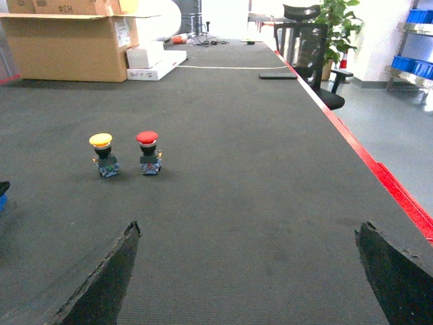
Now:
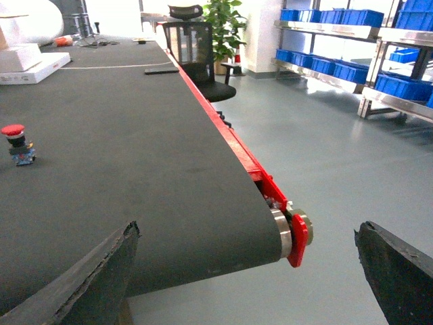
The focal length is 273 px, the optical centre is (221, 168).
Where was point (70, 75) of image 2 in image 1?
[186, 74]
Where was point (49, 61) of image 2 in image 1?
[169, 59]
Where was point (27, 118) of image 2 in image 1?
[151, 118]
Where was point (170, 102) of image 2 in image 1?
[294, 116]
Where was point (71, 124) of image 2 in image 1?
[192, 131]
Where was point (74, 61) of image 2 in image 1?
[189, 59]
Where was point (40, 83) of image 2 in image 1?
[161, 80]
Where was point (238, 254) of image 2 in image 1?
out of view
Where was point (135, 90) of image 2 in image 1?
[253, 96]
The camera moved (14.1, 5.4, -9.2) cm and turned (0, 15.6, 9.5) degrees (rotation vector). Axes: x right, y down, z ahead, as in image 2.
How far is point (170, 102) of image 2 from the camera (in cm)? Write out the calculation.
In image 1: (294, 116)
Lens distortion: small
With the camera's turn undone = (294, 116) rotated by (0, -15.6, -9.5) degrees = (209, 113)
Disparity in x = 209 - 170 = 39 px
Pixels from centre = 209 - 221 = -12 px
Depth = (focal length * move right - pixels from centre * move ahead) / disparity = (273 * 14.1 - (-12) * (-9.2)) / 39 = (3849.3 - 110.4) / 39 = 3738.9 / 39 = 95.9 cm
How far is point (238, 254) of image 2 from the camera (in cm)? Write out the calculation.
In image 1: out of view, so can't triangulate
Estimated depth: about 41.0 cm
